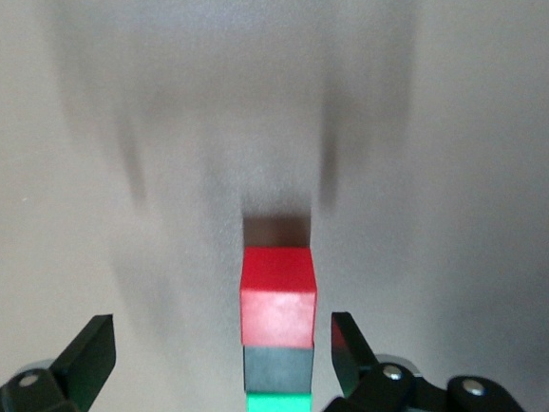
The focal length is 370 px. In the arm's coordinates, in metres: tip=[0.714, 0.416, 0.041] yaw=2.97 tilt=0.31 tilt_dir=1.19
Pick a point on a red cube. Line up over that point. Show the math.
Red cube: at (277, 279)
Spot straight below the gripper: (231, 263)
Offset right in the image: about 0.024 m
Offset up in the image: about 0.013 m (measured in the arm's xy plane; from this camera angle, the point appears below the landing spot)
Image right, in the arm's axes = (cos(yaw), sin(yaw)) = (cos(2.97), sin(2.97)) = (-0.985, 0.171)
Image up, in the arm's axes = (-sin(yaw), cos(yaw)) = (-0.171, -0.985)
Move = offset right * image right + offset up * image up = 0.024 * (-0.985, 0.171) + 0.013 * (-0.171, -0.985) = (-0.026, -0.009) m
Goal = tip + move = (0.714, 0.416) + (-0.026, -0.009) = (0.688, 0.407) m
Distance to move = sqrt((-0.026)^2 + (-0.009)^2) = 0.028 m
Already lined up (within 0.02 m)? 0.028 >= 0.02, so no
